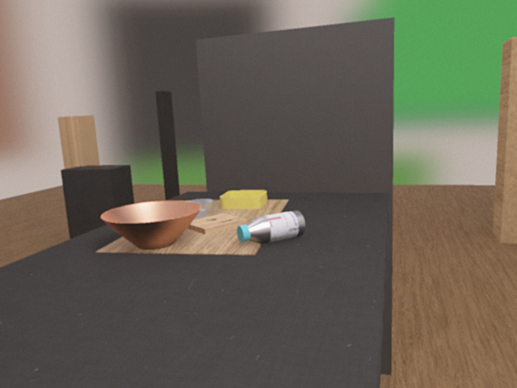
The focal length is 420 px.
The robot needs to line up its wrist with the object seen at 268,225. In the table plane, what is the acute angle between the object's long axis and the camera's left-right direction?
27 deg
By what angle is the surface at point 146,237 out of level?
48 deg
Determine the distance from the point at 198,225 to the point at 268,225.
19.3 cm
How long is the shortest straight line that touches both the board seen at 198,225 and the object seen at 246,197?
9.5 cm
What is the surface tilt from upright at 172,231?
42 deg
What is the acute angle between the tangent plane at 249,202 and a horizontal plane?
89 deg
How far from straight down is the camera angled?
80 deg
